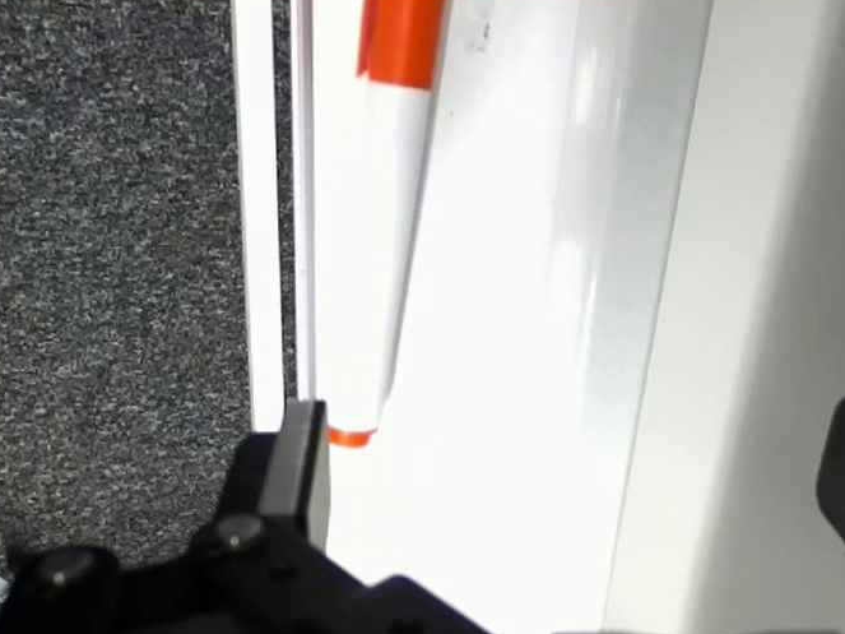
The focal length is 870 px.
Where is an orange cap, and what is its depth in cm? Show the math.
Location: (402, 70)
Endpoints: (360, 30), (440, 38)
Span in the image = sqrt((440 - 360)**2 + (38 - 30)**2) = 80 px
Physical span ~ 1.8 cm
Depth = focal length * physical span / span in the image = 870 * 1.8 / 80 = 19.6 cm
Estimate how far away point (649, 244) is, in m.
0.238
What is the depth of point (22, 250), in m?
0.805
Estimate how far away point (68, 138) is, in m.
0.778
